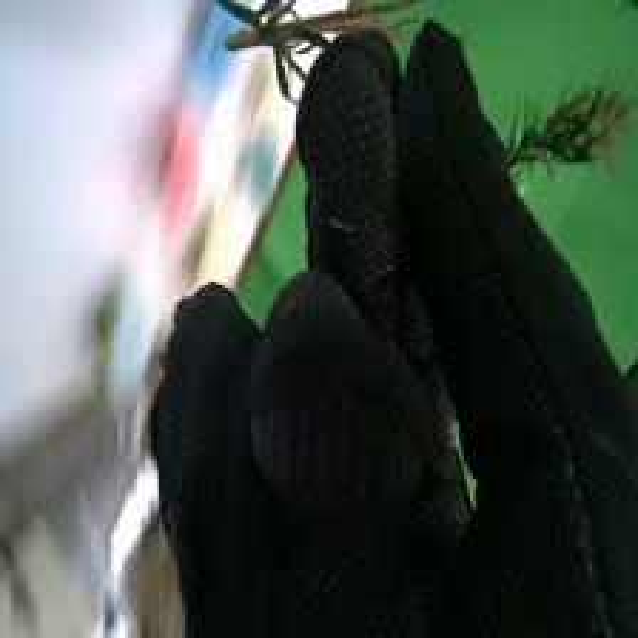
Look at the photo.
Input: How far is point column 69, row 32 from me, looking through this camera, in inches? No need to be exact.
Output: 5 inches.
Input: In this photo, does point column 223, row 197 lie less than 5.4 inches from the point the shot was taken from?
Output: No.
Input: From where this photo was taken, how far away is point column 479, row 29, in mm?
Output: 1047 millimeters.
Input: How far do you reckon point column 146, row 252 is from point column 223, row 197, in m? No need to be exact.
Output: 0.08 meters.
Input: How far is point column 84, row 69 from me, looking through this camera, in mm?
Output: 143 millimeters.
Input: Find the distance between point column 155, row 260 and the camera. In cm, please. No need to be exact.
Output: 26 centimeters.
